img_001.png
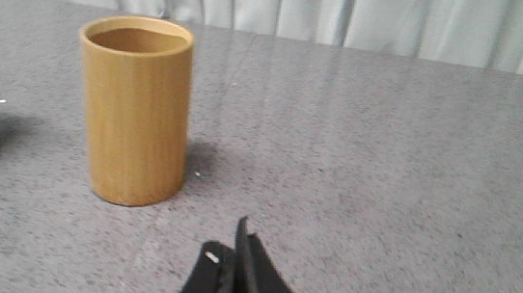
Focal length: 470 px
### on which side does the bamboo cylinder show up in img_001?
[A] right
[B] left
B

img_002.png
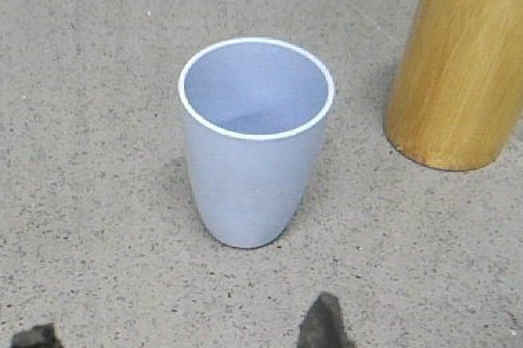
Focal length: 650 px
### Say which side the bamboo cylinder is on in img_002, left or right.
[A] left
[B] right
B

